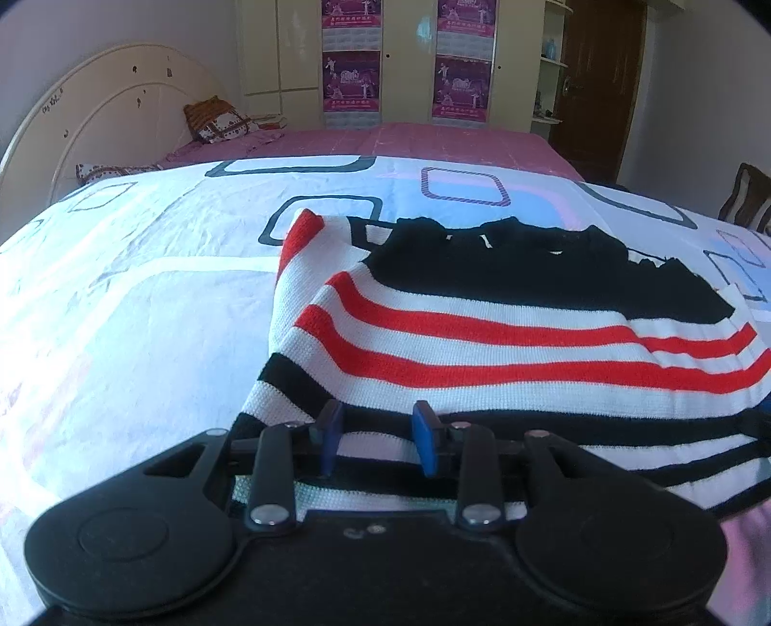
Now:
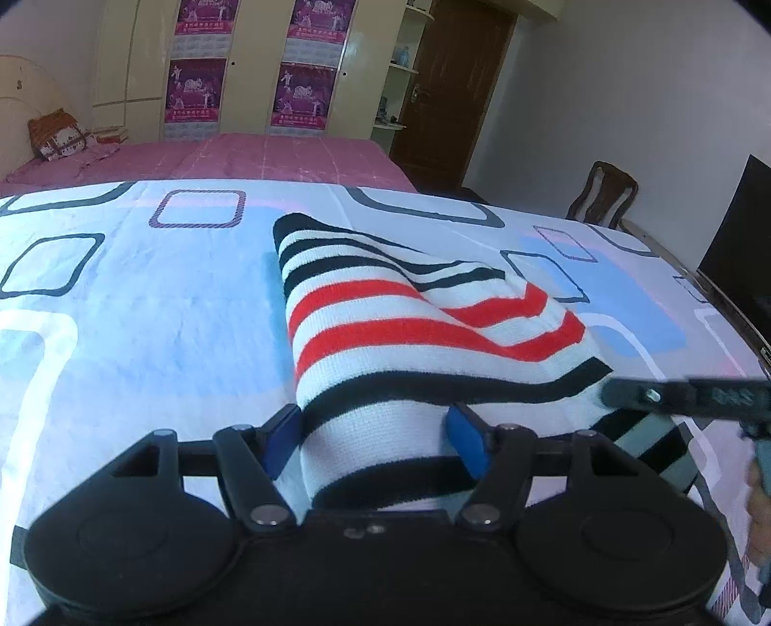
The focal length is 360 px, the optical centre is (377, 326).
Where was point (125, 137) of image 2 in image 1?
[284, 125]
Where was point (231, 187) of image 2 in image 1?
[477, 170]
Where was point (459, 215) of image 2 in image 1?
[664, 215]
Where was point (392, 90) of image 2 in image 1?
[545, 84]
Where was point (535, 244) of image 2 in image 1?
[722, 247]
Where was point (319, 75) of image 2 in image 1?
[475, 68]
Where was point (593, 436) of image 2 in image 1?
on the gripper
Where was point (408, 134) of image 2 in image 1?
[563, 128]
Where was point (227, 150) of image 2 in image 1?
[403, 138]
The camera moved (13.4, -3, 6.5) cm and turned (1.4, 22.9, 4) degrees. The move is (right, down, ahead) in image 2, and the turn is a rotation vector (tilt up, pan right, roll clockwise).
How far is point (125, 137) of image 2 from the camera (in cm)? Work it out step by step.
Same point in image 1: (284, 125)
Lens distortion: too large to triangulate
Depth ≈ 173.6 cm
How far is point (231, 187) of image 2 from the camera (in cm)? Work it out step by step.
Same point in image 1: (477, 170)
Lens distortion: too large to triangulate
Depth ≈ 43.5 cm
